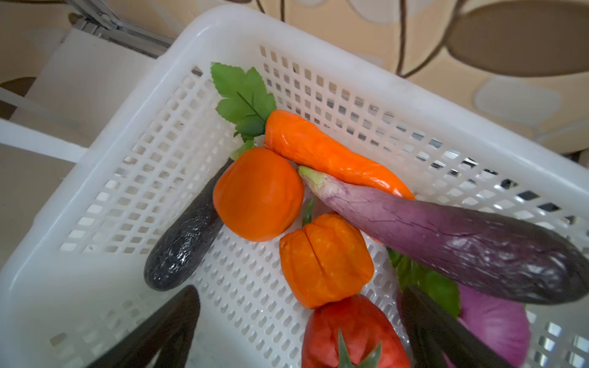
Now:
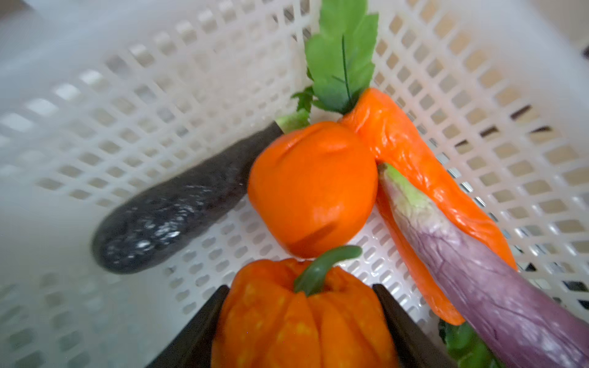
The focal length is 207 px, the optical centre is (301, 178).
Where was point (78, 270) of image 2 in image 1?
[143, 295]
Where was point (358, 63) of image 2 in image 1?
[259, 100]
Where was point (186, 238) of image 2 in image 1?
[197, 254]
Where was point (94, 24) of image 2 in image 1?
[102, 158]
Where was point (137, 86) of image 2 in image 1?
[134, 176]
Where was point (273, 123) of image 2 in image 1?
[229, 159]
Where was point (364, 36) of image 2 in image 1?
[253, 83]
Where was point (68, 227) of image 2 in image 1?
[129, 272]
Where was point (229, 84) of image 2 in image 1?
[187, 150]
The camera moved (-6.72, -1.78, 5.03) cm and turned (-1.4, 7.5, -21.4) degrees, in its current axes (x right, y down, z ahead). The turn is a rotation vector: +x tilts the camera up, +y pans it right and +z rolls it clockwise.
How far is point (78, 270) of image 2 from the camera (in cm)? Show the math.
Same point in image 1: (143, 295)
Lens distortion: small, but non-square pixels can throw off triangulation
Depth by eye ≈ 11.8 cm
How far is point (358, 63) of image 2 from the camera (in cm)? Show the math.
Same point in image 1: (259, 100)
Lens distortion: small, but non-square pixels can throw off triangulation
Depth by eye ≈ 12.6 cm
